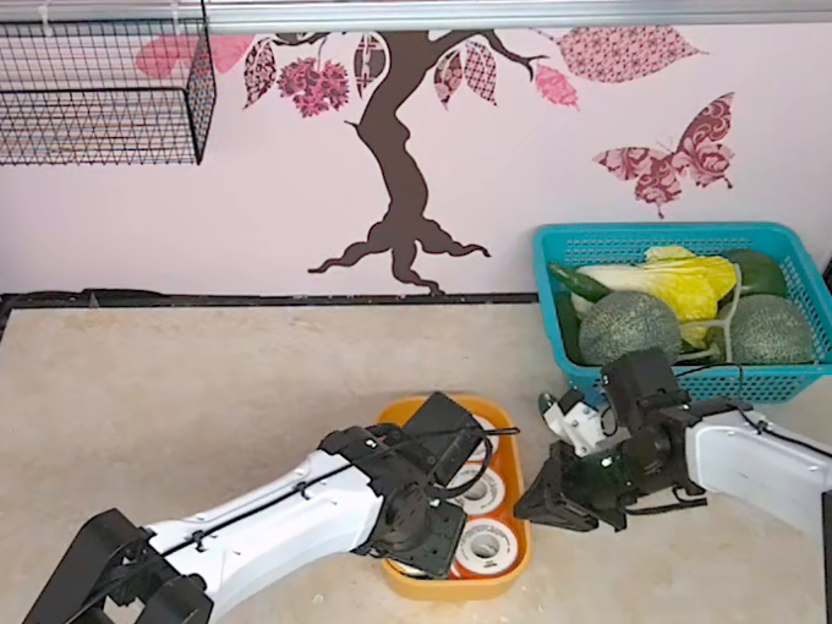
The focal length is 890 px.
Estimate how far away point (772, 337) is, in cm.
103.9
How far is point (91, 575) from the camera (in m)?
0.508
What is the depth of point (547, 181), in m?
1.146
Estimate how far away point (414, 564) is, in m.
0.817
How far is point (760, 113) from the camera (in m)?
1.070
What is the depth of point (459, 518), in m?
0.824
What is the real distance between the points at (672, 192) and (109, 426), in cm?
78.6
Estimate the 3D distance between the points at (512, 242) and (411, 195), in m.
0.159
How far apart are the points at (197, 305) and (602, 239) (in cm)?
56.8
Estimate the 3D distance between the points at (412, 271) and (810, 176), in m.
0.527
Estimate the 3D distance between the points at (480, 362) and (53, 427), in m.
0.554
